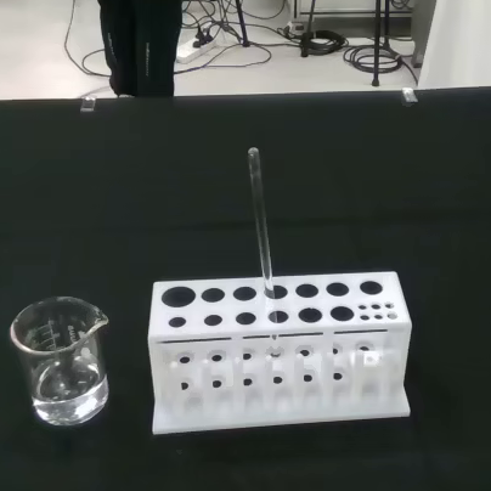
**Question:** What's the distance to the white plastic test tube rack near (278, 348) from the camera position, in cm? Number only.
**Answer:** 65.1

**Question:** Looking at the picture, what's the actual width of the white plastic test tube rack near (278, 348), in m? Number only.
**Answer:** 0.131

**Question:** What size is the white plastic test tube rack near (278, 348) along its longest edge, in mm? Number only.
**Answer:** 225

